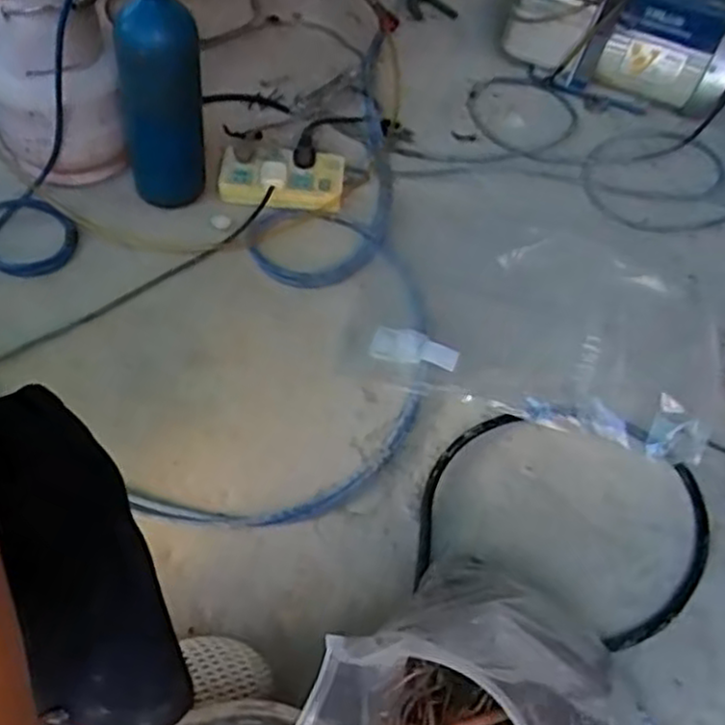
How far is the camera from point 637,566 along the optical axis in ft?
2.704

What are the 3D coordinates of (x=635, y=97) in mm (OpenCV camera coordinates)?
(453, -441, 1284)

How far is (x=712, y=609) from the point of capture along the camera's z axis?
79.9cm

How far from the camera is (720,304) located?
1060 mm

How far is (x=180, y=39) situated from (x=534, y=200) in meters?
0.591

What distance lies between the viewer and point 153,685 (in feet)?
1.508

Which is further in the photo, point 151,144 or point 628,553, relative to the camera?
point 151,144

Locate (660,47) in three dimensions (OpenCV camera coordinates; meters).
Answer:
(0.466, -0.494, 1.215)

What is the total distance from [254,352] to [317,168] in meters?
0.308

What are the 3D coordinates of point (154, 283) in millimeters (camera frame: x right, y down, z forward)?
(-284, -107, 987)

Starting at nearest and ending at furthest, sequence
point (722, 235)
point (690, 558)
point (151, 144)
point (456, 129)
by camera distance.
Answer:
point (690, 558)
point (151, 144)
point (722, 235)
point (456, 129)

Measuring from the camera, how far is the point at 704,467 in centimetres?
88.7

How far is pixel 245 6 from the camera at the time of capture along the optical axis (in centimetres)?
136.9

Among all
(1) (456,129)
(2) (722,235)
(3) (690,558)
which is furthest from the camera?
(1) (456,129)

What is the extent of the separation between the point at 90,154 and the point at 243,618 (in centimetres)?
66.4

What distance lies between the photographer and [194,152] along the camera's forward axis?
39.64 inches

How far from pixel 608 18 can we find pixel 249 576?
0.996m

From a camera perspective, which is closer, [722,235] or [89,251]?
[89,251]

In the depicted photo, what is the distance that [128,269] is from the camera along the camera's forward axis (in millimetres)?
996

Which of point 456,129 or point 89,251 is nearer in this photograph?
point 89,251

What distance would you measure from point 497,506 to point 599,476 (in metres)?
0.131

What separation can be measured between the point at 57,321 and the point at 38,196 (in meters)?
0.213

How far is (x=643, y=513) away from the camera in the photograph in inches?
33.94
